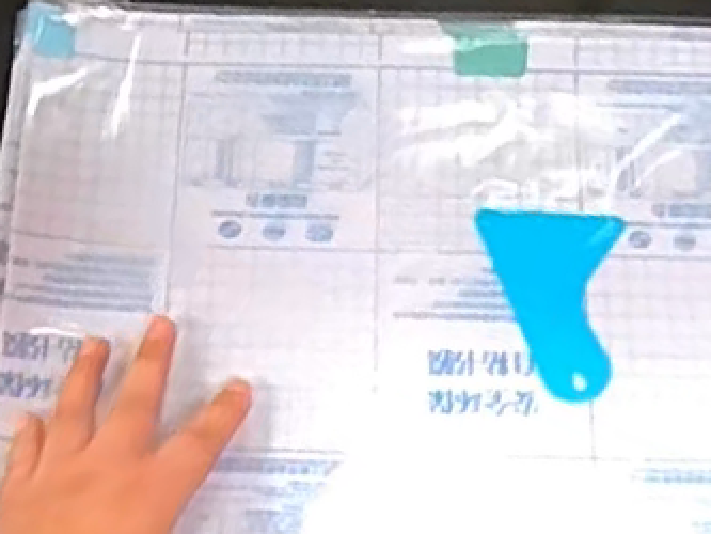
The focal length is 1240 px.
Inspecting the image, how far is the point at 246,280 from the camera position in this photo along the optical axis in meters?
0.59

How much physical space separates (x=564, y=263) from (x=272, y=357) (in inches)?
5.76

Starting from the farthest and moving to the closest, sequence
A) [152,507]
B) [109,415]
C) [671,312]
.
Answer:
1. [671,312]
2. [109,415]
3. [152,507]

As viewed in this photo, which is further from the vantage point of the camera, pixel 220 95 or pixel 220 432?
pixel 220 95

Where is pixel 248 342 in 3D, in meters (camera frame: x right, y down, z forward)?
(-0.050, 0.035, 0.579)

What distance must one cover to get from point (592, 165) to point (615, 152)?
0.045 ft

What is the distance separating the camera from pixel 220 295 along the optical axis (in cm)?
58.5

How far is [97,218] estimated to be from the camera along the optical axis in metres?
0.59

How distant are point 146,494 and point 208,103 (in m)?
0.22

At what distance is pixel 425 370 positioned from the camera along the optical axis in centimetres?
57.9

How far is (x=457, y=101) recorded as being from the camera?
61.5cm

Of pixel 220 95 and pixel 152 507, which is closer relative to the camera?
pixel 152 507

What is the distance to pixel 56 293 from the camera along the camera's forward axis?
57.9cm

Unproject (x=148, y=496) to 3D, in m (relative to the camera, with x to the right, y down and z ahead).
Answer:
(-0.081, 0.089, 0.479)

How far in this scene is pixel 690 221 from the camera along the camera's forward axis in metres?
0.60

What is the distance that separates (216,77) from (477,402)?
8.13 inches

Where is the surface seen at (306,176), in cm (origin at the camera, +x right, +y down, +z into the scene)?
(-2.4, -4.4, 60.4)

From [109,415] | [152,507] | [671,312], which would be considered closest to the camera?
[152,507]

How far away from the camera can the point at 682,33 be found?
25.05 inches

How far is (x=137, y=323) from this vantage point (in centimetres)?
57.4

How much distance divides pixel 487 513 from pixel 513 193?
0.502 ft

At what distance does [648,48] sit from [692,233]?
100 mm

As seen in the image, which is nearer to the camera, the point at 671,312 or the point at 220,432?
the point at 220,432
